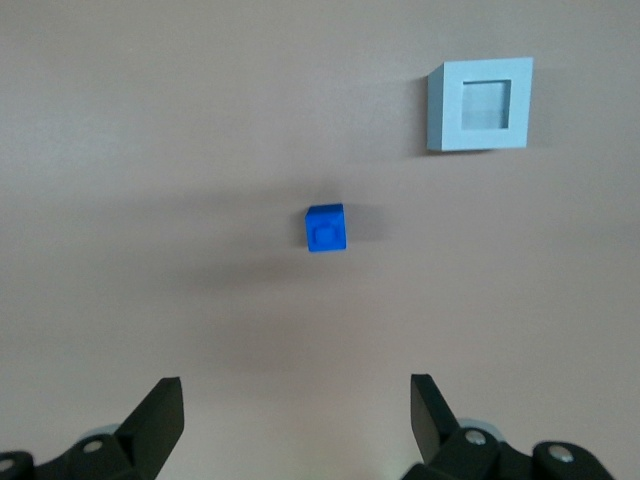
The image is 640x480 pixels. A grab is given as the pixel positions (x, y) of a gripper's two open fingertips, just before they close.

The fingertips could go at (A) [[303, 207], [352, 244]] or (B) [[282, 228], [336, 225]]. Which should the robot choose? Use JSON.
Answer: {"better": "A", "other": "finger_hits_object"}

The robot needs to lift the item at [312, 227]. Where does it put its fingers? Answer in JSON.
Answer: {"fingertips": [[299, 231], [354, 226]]}

